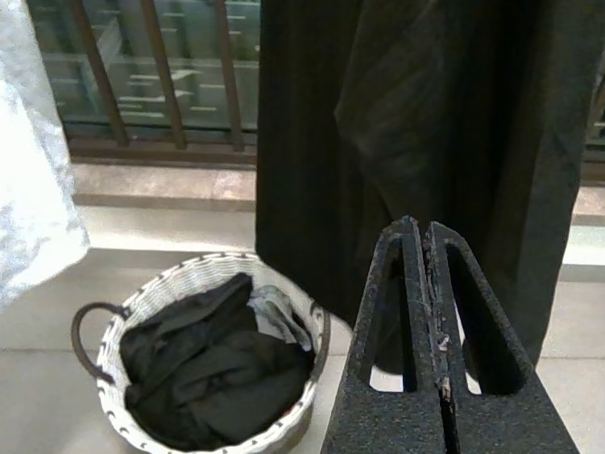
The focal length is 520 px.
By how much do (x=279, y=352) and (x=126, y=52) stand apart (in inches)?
25.98

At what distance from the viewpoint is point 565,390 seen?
111.7 centimetres

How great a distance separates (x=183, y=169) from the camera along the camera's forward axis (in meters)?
1.230

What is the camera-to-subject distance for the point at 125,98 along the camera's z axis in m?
1.170

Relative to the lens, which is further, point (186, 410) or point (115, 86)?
point (115, 86)

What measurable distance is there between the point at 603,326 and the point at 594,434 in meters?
0.287

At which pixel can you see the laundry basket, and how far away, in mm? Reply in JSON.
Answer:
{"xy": [206, 451], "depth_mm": 845}

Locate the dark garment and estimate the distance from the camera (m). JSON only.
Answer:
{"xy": [213, 367], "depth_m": 0.866}

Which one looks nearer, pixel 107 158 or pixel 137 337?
pixel 137 337

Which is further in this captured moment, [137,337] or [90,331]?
[90,331]

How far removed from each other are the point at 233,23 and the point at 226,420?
701 mm

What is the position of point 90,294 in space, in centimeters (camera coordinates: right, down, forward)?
(-51.3, 16.8, 135.5)

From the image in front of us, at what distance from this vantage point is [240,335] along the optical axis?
91.7 cm

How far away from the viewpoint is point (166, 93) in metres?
1.111

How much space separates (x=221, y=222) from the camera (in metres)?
1.277

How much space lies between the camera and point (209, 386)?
2.786 ft

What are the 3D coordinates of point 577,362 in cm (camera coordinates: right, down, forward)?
(65.6, 32.4, 115.9)

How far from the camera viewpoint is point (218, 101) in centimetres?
114.5

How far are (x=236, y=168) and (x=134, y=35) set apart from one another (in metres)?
0.328
